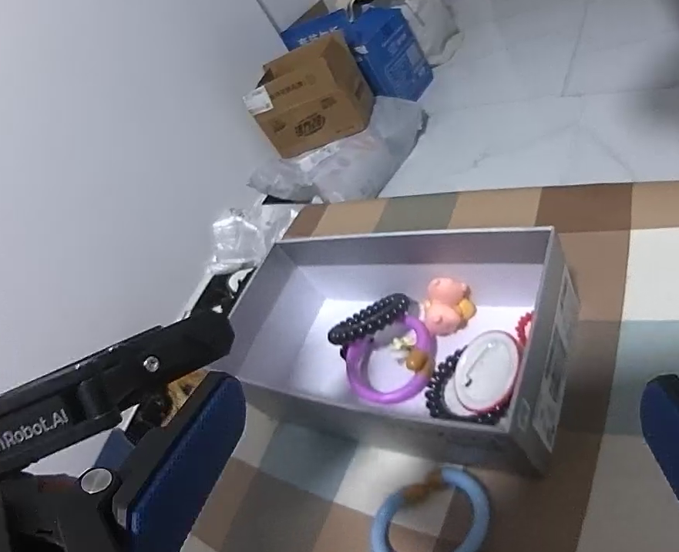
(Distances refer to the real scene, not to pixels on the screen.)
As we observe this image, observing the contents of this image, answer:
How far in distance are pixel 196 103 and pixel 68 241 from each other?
46.5 centimetres

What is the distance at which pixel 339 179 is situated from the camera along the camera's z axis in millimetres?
1073

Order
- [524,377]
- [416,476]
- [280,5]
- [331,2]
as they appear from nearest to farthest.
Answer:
[524,377] → [416,476] → [280,5] → [331,2]

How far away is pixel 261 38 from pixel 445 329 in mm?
1238

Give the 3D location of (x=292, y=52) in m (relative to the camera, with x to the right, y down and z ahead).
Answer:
(-0.149, -0.591, 1.178)

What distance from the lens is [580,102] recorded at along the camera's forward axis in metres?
0.967

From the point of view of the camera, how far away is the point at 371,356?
27.9 cm

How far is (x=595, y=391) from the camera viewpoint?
0.192m

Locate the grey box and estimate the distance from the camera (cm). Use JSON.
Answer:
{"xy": [309, 397], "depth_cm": 20.4}

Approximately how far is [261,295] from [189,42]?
1.031 m

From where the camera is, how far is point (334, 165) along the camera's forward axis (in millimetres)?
1099

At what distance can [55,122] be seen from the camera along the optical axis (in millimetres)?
855

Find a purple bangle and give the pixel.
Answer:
(386,358)

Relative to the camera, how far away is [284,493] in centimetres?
25.3

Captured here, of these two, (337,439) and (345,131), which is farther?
(345,131)

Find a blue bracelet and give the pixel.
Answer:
[430,522]

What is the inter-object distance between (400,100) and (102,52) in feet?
2.585

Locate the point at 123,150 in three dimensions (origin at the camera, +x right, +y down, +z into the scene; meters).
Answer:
(-0.507, -0.268, 0.986)

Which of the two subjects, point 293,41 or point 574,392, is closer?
point 574,392

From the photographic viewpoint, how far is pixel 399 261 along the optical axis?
0.260 metres
